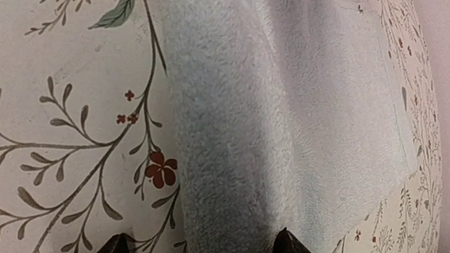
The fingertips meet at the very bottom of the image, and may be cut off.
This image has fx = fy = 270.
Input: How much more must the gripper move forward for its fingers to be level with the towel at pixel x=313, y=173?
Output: The towel at pixel x=313, y=173: 5.4cm.
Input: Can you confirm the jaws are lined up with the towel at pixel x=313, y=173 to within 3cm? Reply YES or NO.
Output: NO
